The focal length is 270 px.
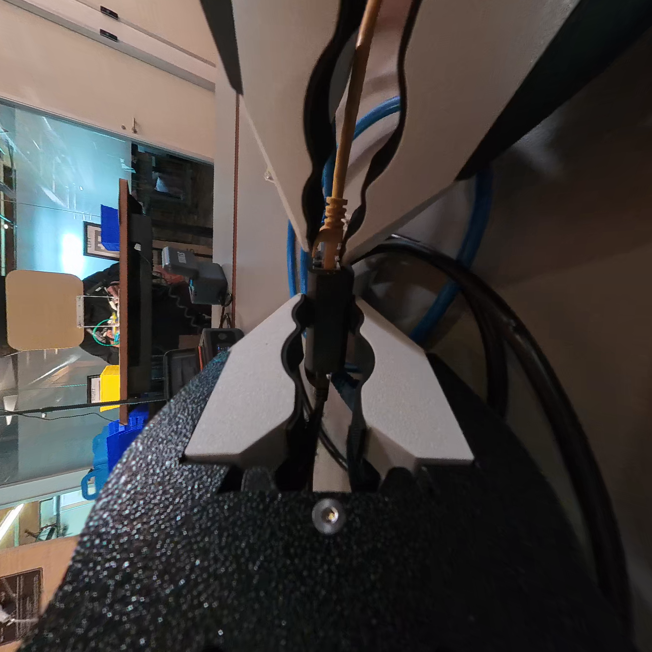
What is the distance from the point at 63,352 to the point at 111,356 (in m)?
1.689

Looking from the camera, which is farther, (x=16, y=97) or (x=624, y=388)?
(x=16, y=97)

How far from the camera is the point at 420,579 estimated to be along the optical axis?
0.043 meters

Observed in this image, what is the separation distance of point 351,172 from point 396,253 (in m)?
0.072

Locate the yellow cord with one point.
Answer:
[347,141]

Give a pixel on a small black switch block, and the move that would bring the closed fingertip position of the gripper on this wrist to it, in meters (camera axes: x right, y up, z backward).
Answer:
(328, 317), offset (0.001, -0.011, 0.026)

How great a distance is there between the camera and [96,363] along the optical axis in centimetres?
307.5

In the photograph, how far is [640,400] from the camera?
72 millimetres

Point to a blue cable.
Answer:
[472,225]

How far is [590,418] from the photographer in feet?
0.263

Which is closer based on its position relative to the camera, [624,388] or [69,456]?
[624,388]

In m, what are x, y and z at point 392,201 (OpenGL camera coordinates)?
(0.021, 0.039, -0.086)

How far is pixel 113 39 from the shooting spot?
116.25 inches

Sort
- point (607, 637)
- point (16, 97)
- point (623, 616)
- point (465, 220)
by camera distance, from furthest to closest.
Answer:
point (16, 97), point (465, 220), point (623, 616), point (607, 637)

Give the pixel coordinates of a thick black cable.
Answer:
(535, 358)

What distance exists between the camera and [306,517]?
0.050m

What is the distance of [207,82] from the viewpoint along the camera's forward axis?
11.466ft

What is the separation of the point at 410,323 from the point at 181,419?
0.345ft

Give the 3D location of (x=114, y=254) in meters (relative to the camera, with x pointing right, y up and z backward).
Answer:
(-1.617, 0.549, -2.092)

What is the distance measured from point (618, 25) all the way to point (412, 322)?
10.1cm

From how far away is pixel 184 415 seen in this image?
0.072 metres
